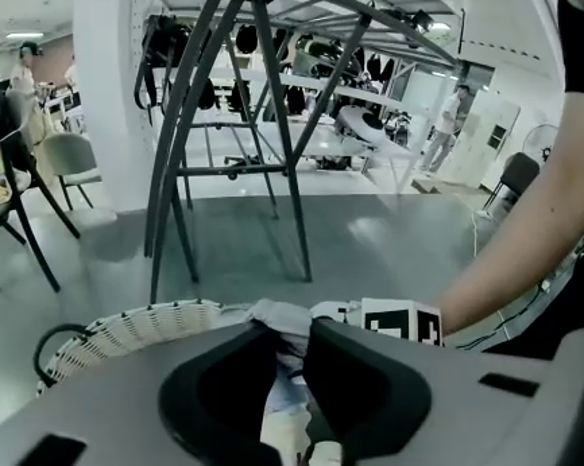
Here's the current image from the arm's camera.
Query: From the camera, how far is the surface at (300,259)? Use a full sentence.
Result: The distance between the camera and the surface at (300,259) comes out to 98.2 cm.
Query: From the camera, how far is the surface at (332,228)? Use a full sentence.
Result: The distance between the camera and the surface at (332,228) comes out to 119.8 cm.
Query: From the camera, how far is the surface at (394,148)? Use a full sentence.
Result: The distance between the camera and the surface at (394,148) comes out to 149.6 cm.
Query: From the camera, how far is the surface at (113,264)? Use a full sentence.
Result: The distance between the camera and the surface at (113,264) comes out to 74.5 cm.
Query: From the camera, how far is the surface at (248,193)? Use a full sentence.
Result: The distance between the camera and the surface at (248,193) comes out to 133.2 cm.
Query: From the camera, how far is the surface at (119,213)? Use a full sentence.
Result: The distance between the camera and the surface at (119,213) comes out to 97.0 cm.
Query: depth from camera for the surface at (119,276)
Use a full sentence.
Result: The picture puts the surface at (119,276) at a depth of 71.4 cm.
